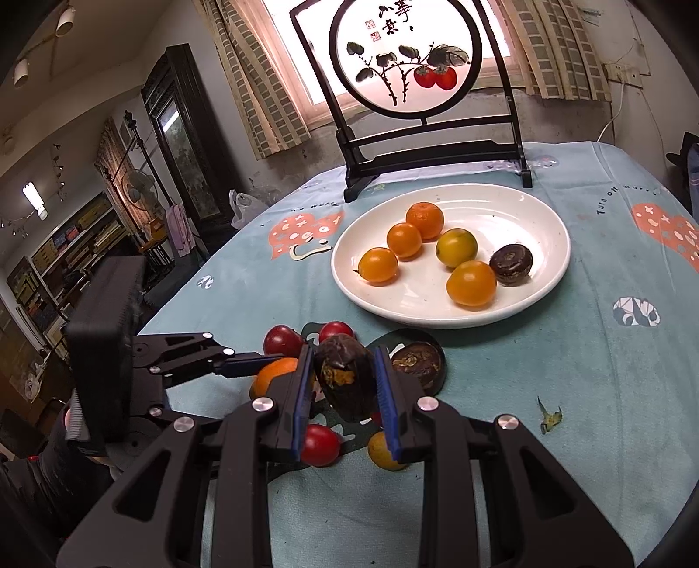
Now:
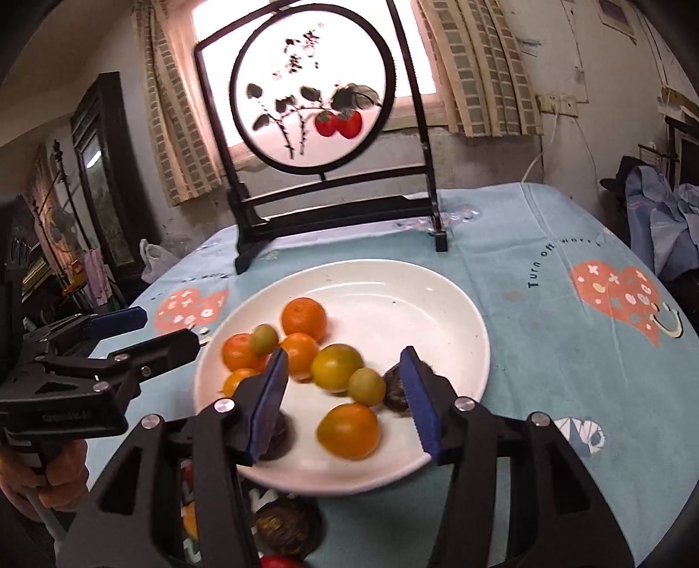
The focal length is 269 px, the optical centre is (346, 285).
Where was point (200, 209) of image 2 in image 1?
[288, 162]
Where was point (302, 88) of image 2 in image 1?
[401, 47]
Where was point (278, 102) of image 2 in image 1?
[379, 57]
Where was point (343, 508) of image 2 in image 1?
[464, 354]
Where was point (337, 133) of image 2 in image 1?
[435, 85]
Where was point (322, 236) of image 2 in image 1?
[423, 172]
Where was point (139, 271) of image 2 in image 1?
[224, 220]
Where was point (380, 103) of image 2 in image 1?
[470, 61]
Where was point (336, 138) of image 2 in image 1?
[434, 89]
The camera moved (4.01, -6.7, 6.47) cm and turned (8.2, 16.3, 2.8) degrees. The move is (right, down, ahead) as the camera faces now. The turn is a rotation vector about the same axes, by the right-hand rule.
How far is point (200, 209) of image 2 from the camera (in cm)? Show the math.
Match in image 1: (288, 162)
Lens distortion: too large to triangulate
Depth by eye ≈ 122.7 cm
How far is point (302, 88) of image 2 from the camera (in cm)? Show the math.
Match in image 1: (401, 47)
Lens distortion: too large to triangulate
Depth by eye ≈ 32.6 cm
